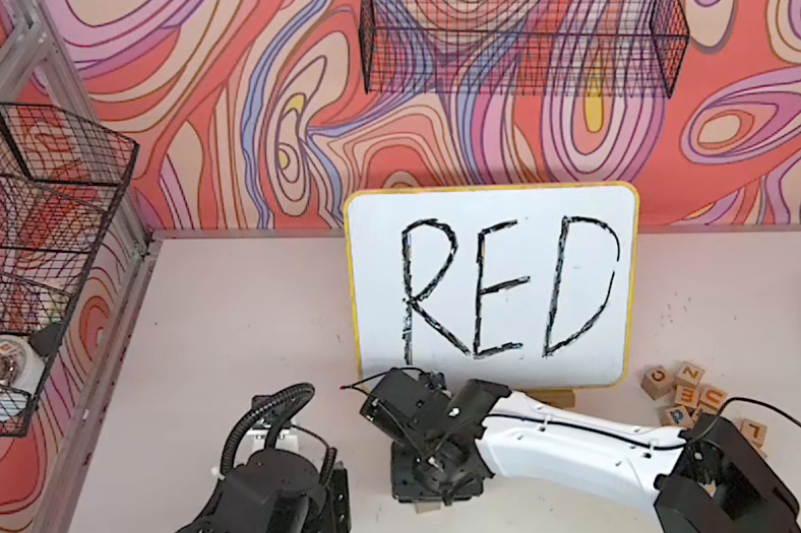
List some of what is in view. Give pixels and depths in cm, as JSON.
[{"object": "tape roll in basket", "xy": [15, 362], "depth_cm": 72.7}]
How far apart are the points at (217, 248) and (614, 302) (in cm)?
68.8
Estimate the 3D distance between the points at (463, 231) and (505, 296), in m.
0.101
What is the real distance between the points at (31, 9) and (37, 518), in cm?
64.8
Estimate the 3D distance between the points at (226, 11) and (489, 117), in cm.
38.8
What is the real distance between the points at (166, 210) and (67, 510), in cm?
50.1
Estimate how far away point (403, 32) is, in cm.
101.0
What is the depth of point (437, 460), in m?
0.679
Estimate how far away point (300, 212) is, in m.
1.235
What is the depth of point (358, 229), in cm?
87.6
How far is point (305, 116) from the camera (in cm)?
110.2
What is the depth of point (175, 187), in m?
1.189
